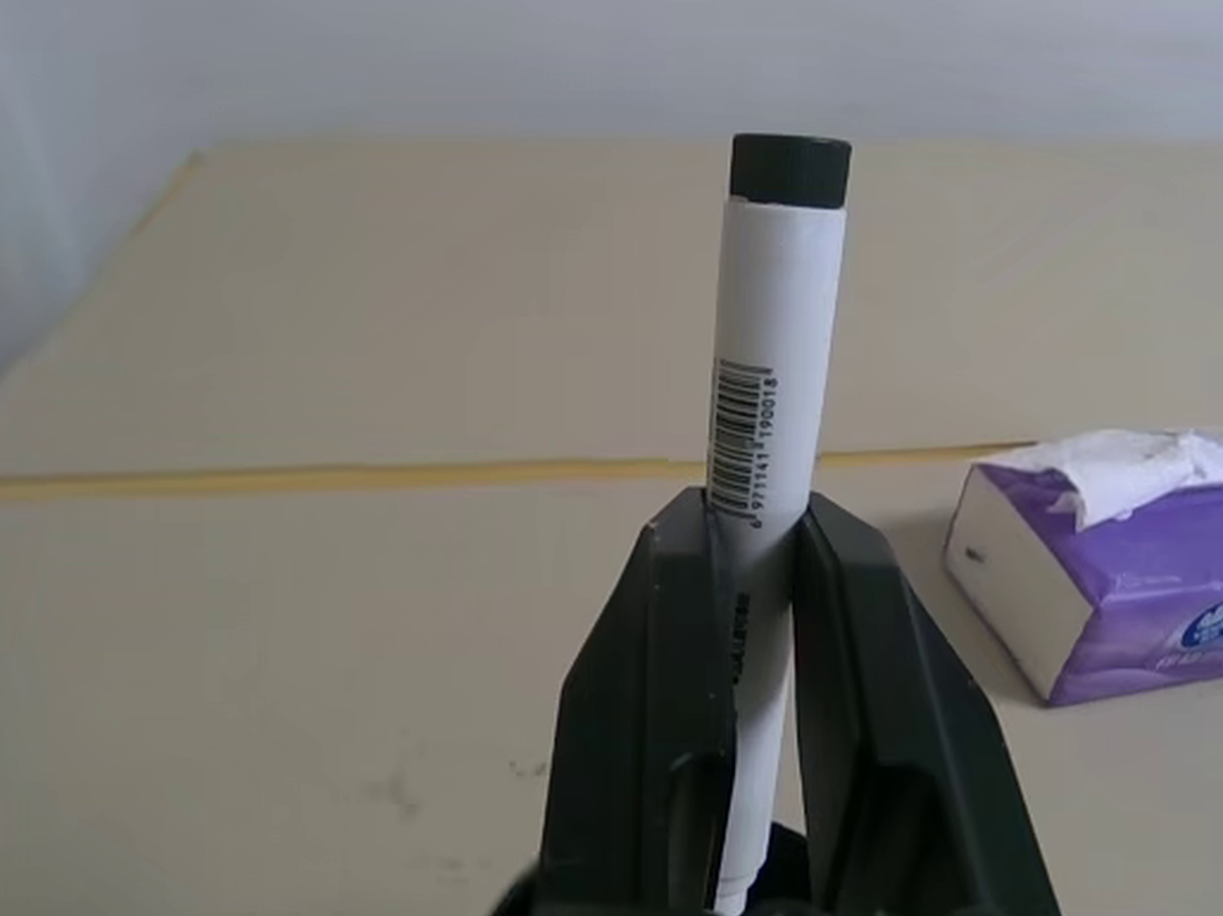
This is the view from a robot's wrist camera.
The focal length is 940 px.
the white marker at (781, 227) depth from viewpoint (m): 0.109
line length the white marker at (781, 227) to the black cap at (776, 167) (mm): 7
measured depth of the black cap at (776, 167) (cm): 10.7
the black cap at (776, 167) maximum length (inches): 0.5
